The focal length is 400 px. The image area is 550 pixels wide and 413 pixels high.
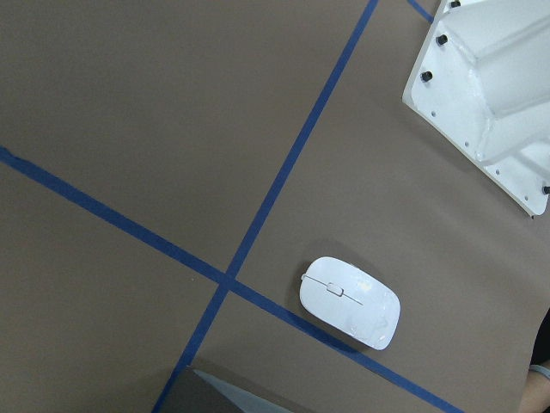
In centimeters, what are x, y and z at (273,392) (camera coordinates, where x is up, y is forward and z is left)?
(-15.6, 33.6, 0.1)

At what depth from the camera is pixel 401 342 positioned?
40.0 centimetres

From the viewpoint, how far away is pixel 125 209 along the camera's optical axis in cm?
30.1

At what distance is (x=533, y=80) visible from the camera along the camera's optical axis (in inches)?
17.40

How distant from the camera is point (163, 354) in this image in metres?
0.302

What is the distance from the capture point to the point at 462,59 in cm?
47.4

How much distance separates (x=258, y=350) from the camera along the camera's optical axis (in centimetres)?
33.5

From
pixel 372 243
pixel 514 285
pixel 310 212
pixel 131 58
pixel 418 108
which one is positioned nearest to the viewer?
pixel 131 58

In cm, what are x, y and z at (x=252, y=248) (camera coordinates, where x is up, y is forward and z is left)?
(-3.4, 34.3, 2.0)

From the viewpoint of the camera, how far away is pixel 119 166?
0.303 meters

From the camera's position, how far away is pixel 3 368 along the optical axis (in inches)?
10.12

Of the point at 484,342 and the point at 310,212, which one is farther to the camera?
the point at 484,342

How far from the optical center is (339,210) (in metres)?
0.387

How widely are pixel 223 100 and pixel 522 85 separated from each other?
0.345 m

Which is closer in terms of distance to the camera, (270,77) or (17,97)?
(17,97)

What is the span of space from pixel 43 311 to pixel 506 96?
1.683ft

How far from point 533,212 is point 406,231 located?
210mm

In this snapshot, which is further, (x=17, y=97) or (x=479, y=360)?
(x=479, y=360)

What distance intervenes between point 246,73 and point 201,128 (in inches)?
2.72

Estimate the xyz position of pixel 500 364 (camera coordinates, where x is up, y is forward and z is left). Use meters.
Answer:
(-0.179, 0.455, -0.258)

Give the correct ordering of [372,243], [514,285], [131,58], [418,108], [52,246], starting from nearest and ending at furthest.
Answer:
1. [52,246]
2. [131,58]
3. [372,243]
4. [418,108]
5. [514,285]

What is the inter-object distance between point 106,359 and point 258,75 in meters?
0.264

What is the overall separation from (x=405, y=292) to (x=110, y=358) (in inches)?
11.06
